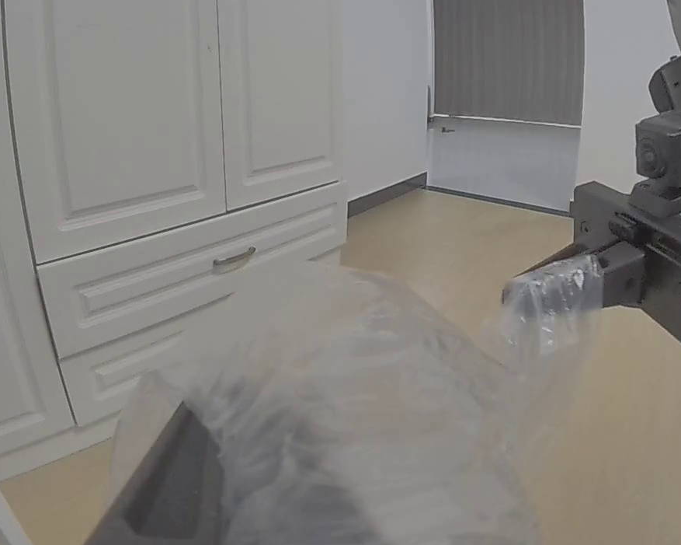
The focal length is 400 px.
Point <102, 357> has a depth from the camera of 68.5 centimetres.
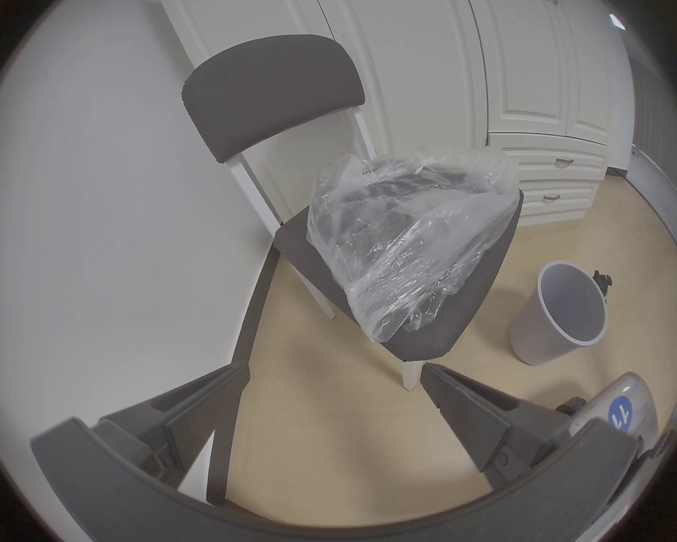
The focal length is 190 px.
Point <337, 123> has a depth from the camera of 46.7 centimetres.
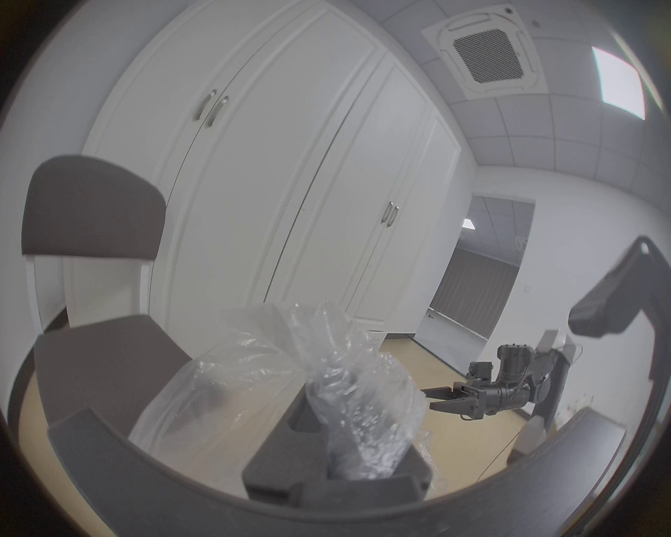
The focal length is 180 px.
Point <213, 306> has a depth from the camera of 55.1 centimetres.
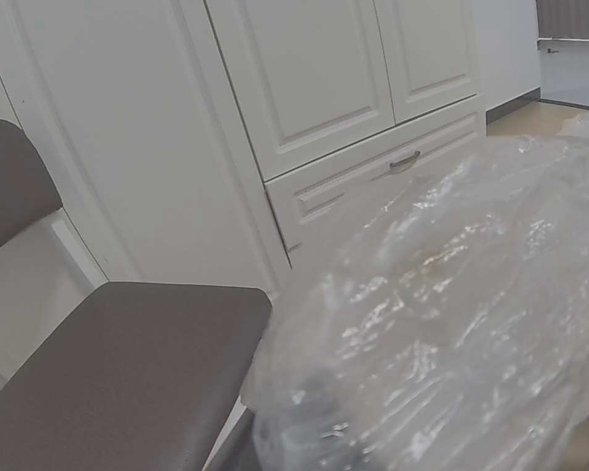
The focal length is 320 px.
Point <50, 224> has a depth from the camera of 47.8 centimetres.
